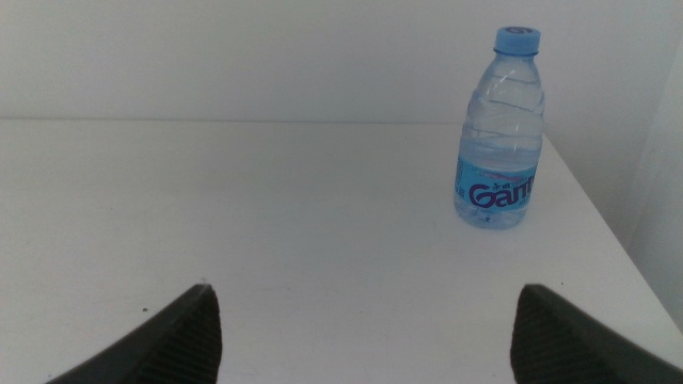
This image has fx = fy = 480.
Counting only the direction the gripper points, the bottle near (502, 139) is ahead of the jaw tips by 28 centimeters.
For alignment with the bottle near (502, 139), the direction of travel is right.
